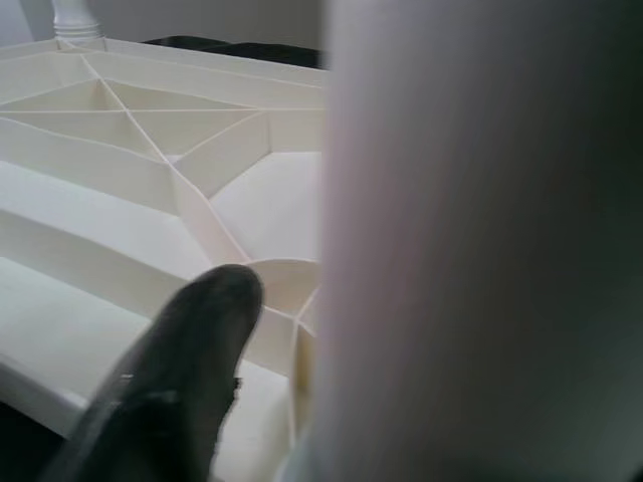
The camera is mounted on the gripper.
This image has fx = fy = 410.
**Along the viewing direction, how far away is the spot at pixel (555, 287)?**
64mm

**Distance of the spot at pixel (396, 17) relative to the spot at pixel (401, 127)?**
22mm

**How far from the camera would you say the spot at pixel (401, 127) is?**
75mm

**How far into the scene is the spot at pixel (380, 199), counting from the camera?**
82mm

